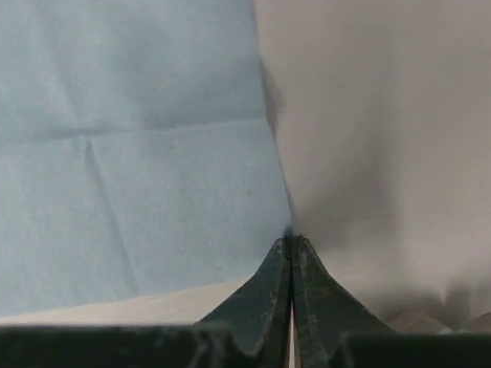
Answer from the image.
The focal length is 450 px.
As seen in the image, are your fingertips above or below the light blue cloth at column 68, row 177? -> below
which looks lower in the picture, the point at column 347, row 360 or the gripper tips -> the point at column 347, row 360
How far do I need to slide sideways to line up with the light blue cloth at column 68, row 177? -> left 6.8 cm
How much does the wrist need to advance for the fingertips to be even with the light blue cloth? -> 0.9 cm
